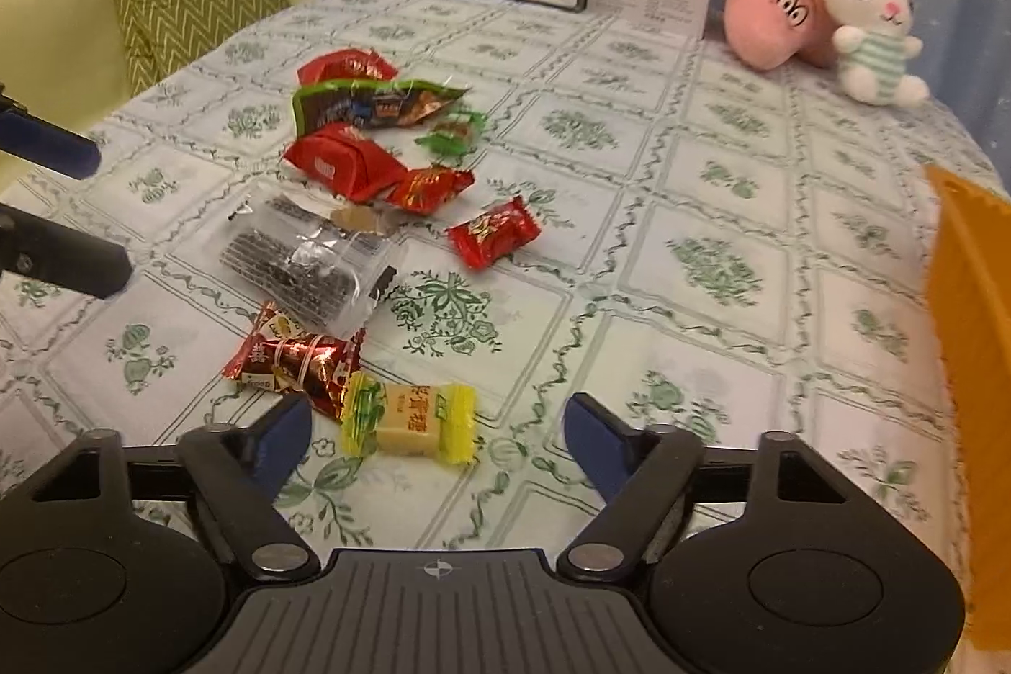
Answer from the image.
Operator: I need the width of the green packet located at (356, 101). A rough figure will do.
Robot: Approximately 3 cm
